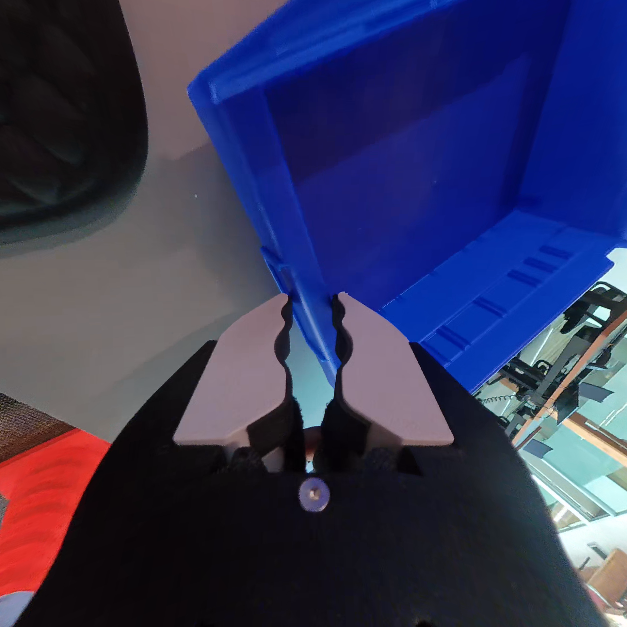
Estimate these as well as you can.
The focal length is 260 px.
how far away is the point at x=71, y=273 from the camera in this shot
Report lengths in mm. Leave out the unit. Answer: 115
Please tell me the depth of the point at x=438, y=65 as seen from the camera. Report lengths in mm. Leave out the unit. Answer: 154
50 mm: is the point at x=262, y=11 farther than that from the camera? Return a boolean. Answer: true
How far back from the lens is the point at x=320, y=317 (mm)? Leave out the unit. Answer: 139
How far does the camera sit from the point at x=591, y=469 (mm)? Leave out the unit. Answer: 4601
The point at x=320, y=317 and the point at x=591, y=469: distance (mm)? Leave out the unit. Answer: 7144
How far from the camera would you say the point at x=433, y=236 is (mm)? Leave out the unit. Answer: 232
